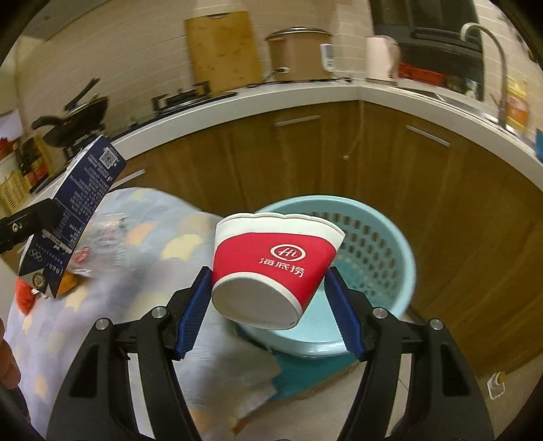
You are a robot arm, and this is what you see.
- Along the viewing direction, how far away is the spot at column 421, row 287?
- 0.601 m.
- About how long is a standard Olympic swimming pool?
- 50 metres
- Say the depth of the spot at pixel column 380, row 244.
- 0.307 m or so.
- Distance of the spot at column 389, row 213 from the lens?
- Roughly 0.663 m.
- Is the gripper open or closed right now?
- The gripper is partly open, with its two fingers on either side of a shiny red object.
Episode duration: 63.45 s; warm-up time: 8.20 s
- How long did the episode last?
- 63.45 s
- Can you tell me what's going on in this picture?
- In a kitchen with brown cabinets and a pale countertop, a black two-fingered gripper is at a shiny red object, with a table covered in a light patterned cloth on the left and a round pale blue-green container behind.
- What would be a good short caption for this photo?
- Robot gripper at work in a kitchen
